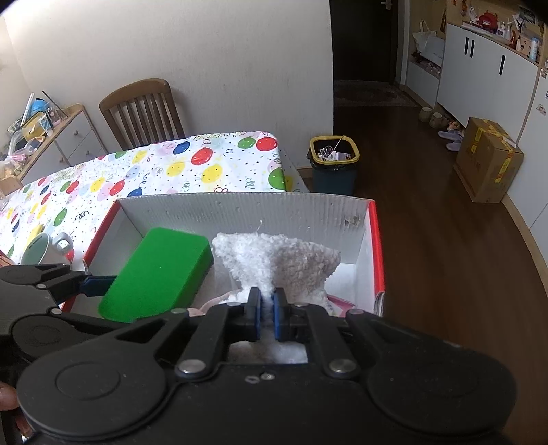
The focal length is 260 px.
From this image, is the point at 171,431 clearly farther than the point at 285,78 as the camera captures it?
No

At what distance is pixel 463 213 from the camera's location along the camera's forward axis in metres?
1.129

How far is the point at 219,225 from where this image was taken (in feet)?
0.854

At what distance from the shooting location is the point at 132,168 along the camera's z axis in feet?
1.543

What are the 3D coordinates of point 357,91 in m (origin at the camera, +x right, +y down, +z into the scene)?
(0.850, -1.372, 2.095)

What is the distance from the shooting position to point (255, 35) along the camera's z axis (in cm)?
81.4

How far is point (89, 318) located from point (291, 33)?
112.9cm

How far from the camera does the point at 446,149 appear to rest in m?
1.484

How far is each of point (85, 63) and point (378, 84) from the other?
2610 millimetres

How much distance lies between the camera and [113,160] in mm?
514

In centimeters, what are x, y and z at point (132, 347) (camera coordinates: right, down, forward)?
(-4.1, 3.5, 6.4)

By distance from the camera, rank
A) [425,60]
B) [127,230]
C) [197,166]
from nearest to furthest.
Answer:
[127,230] → [197,166] → [425,60]

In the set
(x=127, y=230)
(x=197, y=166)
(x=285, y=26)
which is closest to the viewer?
(x=127, y=230)

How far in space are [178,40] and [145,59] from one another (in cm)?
17.7

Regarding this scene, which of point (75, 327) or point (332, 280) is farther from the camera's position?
point (332, 280)

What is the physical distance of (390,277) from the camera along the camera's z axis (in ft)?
3.266

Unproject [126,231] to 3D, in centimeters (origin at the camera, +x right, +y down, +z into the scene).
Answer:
(-16.7, -0.2, 26.7)

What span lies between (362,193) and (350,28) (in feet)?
6.014

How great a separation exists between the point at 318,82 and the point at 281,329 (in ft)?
3.815

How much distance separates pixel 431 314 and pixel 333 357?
106.2 cm

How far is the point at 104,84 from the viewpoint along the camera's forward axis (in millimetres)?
887

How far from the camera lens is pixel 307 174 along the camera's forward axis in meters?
1.369
